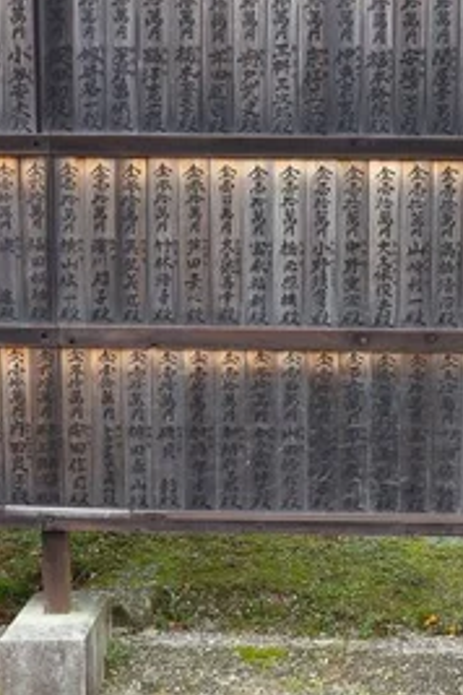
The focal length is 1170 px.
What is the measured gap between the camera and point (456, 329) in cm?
526

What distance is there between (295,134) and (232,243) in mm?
564

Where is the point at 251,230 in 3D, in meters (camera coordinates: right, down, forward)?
(0.09, -0.53, 5.30)

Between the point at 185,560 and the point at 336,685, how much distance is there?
2.00 metres

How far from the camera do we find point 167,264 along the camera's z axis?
5.36 m

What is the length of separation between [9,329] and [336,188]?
1622mm

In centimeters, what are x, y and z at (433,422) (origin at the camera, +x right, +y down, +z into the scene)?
(93, 35, 536)

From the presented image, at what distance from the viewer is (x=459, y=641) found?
634 cm

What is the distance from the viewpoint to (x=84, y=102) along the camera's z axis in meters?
5.30

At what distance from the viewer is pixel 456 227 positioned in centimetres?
522

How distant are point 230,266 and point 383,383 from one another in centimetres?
89

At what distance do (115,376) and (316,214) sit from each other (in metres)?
1.19

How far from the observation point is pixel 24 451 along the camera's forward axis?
18.3 ft

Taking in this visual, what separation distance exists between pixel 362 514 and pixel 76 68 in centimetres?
240

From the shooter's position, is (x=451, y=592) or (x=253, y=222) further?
(x=451, y=592)

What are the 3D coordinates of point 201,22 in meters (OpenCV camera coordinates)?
(-0.13, -1.44, 5.22)

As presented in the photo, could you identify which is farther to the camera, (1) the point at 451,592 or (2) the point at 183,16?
(1) the point at 451,592

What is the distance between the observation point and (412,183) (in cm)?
522

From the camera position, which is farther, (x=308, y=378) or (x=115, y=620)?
(x=115, y=620)

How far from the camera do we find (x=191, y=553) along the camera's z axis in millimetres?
7818

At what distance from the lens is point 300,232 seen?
528 cm
